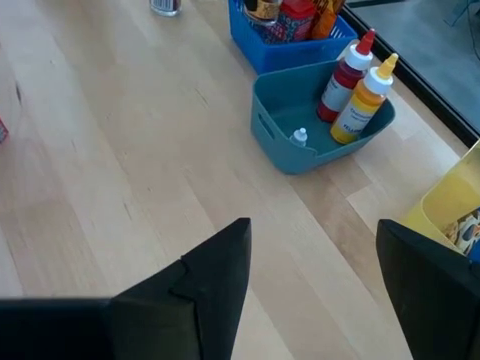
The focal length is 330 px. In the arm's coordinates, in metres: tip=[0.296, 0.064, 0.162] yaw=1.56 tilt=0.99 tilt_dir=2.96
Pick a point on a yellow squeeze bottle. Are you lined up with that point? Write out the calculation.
Yellow squeeze bottle: at (363, 98)
Going straight down, the gripper lands at: (243, 330)
Gap right in the image ≈ 0.101 m
Gap up in the image ≈ 0.219 m
Image right, in the arm's axes = (cos(yaw), sin(yaw)) = (cos(1.56), sin(1.56)) = (0.011, 1.000)
Image up, in the arm's axes = (-sin(yaw), cos(yaw)) = (-1.000, 0.011)
Move = gap right × image right + gap up × image up = 0.101 × (0.011, 1.000) + 0.219 × (-1.000, 0.011) = (-0.218, 0.103) m
Goal = tip + move = (0.296, 0.064) + (-0.218, 0.103) = (0.078, 0.167) m
Length of the move = √((-0.218)² + 0.103²) = 0.241 m
Lined up (within 0.02 m)? 0.241 ≥ 0.02, so no
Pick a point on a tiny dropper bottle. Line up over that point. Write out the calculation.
Tiny dropper bottle: at (299, 139)
Going straight down, the gripper lands at: (243, 330)
Gap right in the image ≈ 0.037 m
Gap up in the image ≈ 0.171 m
Image right, in the arm's axes = (cos(yaw), sin(yaw)) = (cos(1.56), sin(1.56)) = (0.011, 1.000)
Image up, in the arm's axes = (-sin(yaw), cos(yaw)) = (-1.000, 0.011)
Move = gap right × image right + gap up × image up = 0.037 × (0.011, 1.000) + 0.171 × (-1.000, 0.011) = (-0.171, 0.039) m
Goal = tip + move = (0.296, 0.064) + (-0.171, 0.039) = (0.125, 0.103) m
Length of the move = √((-0.171)² + 0.039²) = 0.175 m
Lined up before the move (within 0.02 m)? 0.175 ≥ 0.02, so no
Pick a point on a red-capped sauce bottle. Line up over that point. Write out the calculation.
Red-capped sauce bottle: at (347, 73)
Going straight down, the gripper lands at: (243, 330)
Gap right in the image ≈ 0.084 m
Gap up in the image ≈ 0.251 m
Image right, in the arm's axes = (cos(yaw), sin(yaw)) = (cos(1.56), sin(1.56)) = (0.011, 1.000)
Image up, in the arm's axes = (-sin(yaw), cos(yaw)) = (-1.000, 0.011)
Move = gap right × image right + gap up × image up = 0.084 × (0.011, 1.000) + 0.251 × (-1.000, 0.011) = (-0.250, 0.087) m
Goal = tip + move = (0.296, 0.064) + (-0.250, 0.087) = (0.046, 0.151) m
Length of the move = √((-0.250)² + 0.087²) = 0.265 m
Lined up before the move (within 0.02 m)? 0.265 ≥ 0.02, so no
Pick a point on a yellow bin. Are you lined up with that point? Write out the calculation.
Yellow bin: at (470, 190)
Going straight down, the gripper lands at: (243, 330)
Gap right in the image ≈ 0.275 m
Gap up in the image ≈ 0.175 m
Image right, in the arm's axes = (cos(yaw), sin(yaw)) = (cos(1.56), sin(1.56)) = (0.011, 1.000)
Image up, in the arm's axes = (-sin(yaw), cos(yaw)) = (-1.000, 0.011)
Move = gap right × image right + gap up × image up = 0.275 × (0.011, 1.000) + 0.175 × (-1.000, 0.011) = (-0.172, 0.277) m
Goal = tip + move = (0.296, 0.064) + (-0.172, 0.277) = (0.124, 0.341) m
Length of the move = √((-0.172)² + 0.277²) = 0.326 m
Lined up (within 0.02 m)? 0.326 ≥ 0.02, so no
